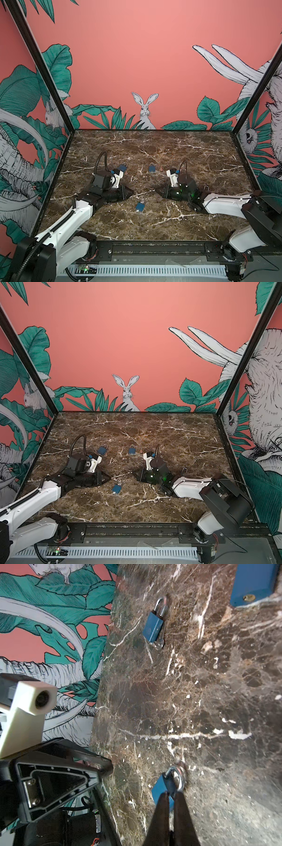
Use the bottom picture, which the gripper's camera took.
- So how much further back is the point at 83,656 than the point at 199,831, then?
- 490mm
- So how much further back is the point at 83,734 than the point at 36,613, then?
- 103mm
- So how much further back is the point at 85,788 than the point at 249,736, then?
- 60mm
